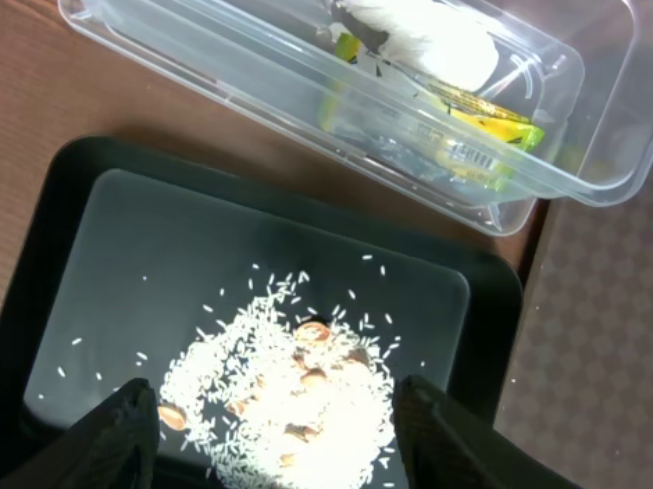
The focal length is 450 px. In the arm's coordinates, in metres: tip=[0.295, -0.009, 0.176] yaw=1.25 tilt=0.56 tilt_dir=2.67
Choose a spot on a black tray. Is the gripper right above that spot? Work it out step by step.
Black tray: pixel (154, 228)
Spot straight below the gripper: (241, 324)
Error right in the image ≈ -0.054 m
Error up in the image ≈ 0.059 m
Image right, in the arm's axes = (cos(yaw), sin(yaw)) = (cos(1.25), sin(1.25)) = (0.315, 0.949)
Image up, in the arm's axes = (-sin(yaw), cos(yaw)) = (-0.949, 0.315)
Move = error right × image right + error up × image up = -0.054 × (0.315, 0.949) + 0.059 × (-0.949, 0.315) = (-0.073, -0.033) m
Goal = tip + move = (0.295, -0.009) + (-0.073, -0.033) = (0.222, -0.042) m
Length of the move = √((-0.073)² + (-0.033)²) = 0.080 m
Lined up (within 0.02 m)? 0.080 ≥ 0.02, so no
